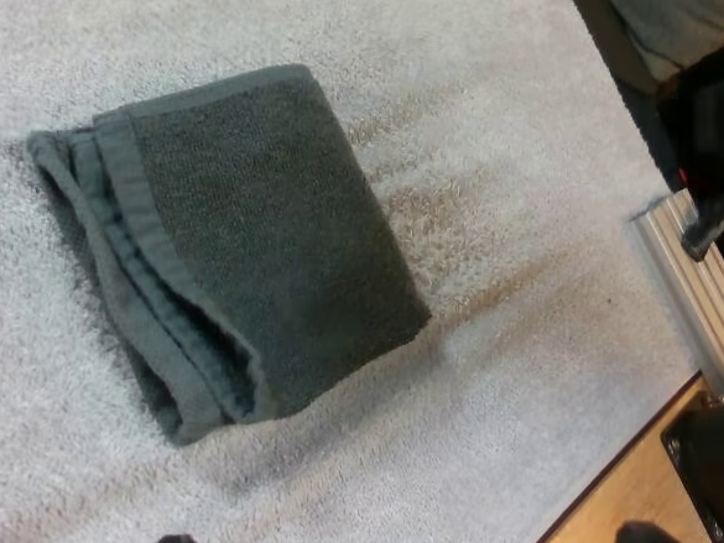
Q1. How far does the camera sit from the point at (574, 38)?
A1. 0.589 m

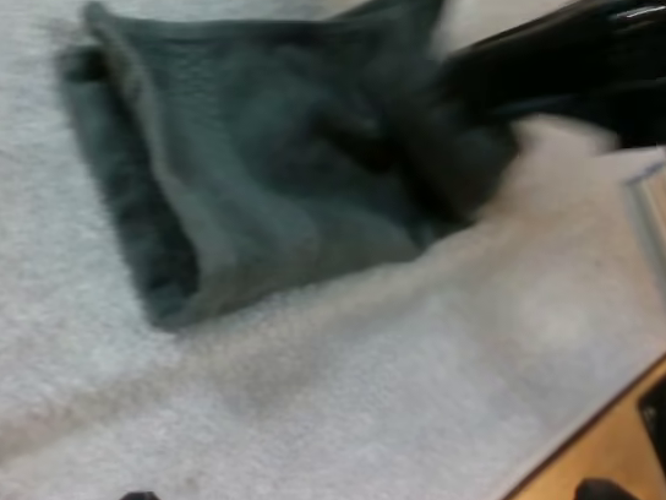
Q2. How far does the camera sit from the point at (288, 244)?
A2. 0.332 m

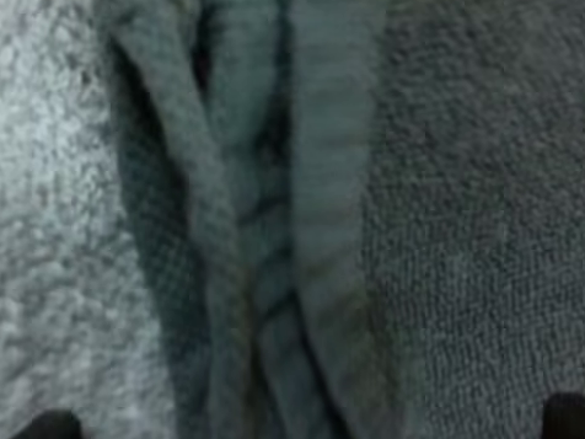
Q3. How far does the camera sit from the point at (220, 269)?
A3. 0.124 m

